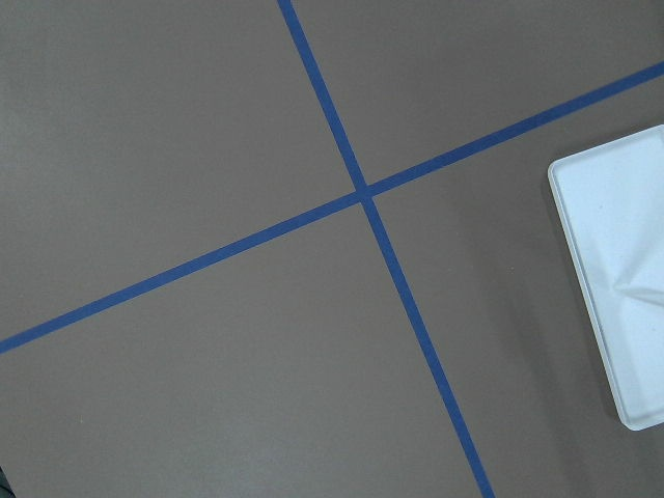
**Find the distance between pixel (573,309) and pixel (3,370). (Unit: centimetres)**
approx. 50.2 cm

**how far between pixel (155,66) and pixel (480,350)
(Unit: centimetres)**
approx. 36.5 cm

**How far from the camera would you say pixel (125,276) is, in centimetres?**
approx. 41.8 cm

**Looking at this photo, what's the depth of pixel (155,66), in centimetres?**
approx. 40.0 cm

